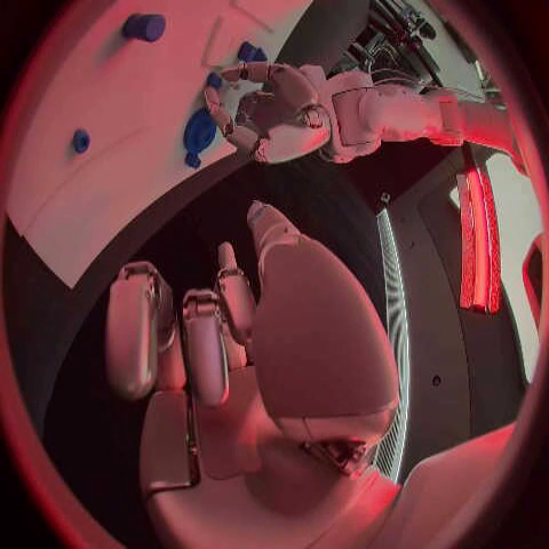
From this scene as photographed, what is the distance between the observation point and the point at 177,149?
170 millimetres

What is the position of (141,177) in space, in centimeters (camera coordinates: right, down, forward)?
(-16.4, -9.8, 14.0)

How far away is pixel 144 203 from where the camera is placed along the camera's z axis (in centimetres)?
17.2

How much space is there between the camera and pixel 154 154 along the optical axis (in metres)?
0.14

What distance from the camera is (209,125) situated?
175mm

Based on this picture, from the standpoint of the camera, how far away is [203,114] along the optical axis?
157 mm

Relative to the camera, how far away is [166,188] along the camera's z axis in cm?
19.9

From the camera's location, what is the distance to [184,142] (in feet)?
0.55

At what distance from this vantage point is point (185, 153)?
0.626 ft

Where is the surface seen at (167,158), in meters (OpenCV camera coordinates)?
(-0.143, -0.129, 0.163)

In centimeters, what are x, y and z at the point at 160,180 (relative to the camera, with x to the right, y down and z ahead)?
(-16.2, -11.1, 17.7)

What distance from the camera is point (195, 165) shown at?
0.674ft
